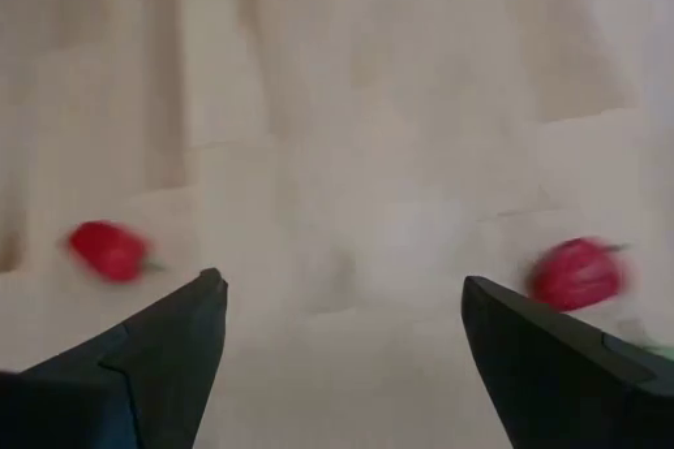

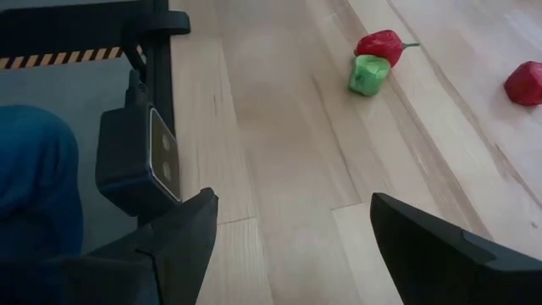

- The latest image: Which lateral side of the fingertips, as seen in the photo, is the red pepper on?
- right
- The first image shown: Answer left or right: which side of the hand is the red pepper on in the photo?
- left
